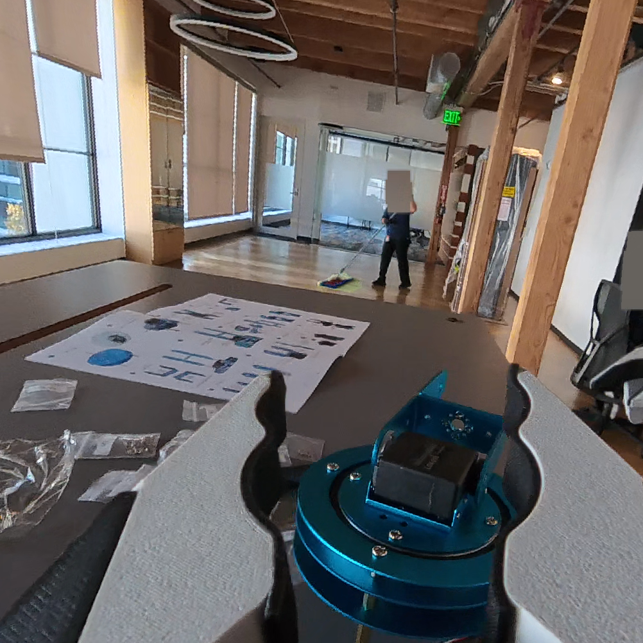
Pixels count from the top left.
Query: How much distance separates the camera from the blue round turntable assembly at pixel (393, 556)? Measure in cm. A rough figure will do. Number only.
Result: 20
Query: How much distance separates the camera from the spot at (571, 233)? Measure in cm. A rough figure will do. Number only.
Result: 273
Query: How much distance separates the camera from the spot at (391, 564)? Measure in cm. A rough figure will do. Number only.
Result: 19
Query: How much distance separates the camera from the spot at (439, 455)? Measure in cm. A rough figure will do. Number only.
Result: 23
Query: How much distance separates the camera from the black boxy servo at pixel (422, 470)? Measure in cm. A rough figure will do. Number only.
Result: 22
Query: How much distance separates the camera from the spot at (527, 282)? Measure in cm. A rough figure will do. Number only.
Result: 290
